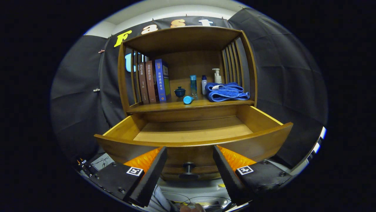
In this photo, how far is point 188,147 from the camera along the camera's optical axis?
0.479 feet

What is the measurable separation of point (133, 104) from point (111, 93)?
0.960 metres

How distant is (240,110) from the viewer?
40.6cm

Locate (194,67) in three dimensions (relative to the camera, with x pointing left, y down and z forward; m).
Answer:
(-0.026, -0.329, 0.598)

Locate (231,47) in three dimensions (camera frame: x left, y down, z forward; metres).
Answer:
(-0.241, -0.413, 0.405)

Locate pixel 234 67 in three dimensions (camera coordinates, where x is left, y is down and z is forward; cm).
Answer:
(-24.5, -26.6, 43.8)

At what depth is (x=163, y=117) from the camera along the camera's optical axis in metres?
0.465

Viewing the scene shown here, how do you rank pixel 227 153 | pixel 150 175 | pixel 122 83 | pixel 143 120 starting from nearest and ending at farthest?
pixel 150 175 < pixel 227 153 < pixel 122 83 < pixel 143 120

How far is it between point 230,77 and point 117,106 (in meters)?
1.334

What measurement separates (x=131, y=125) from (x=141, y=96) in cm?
21.6

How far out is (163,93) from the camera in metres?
0.506

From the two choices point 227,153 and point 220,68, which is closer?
point 227,153

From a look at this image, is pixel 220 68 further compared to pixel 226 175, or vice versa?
pixel 220 68

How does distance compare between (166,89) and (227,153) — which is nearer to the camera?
(227,153)

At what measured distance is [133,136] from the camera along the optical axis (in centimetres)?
34.4

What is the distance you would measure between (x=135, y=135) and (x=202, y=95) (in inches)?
16.88

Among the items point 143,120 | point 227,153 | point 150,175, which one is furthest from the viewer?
point 143,120

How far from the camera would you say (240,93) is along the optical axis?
1.221 feet

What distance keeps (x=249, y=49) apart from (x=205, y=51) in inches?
15.08

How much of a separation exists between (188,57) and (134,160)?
2.260ft

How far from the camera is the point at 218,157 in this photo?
0.357 feet

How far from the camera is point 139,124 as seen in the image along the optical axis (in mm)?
407

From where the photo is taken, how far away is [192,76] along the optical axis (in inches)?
20.06
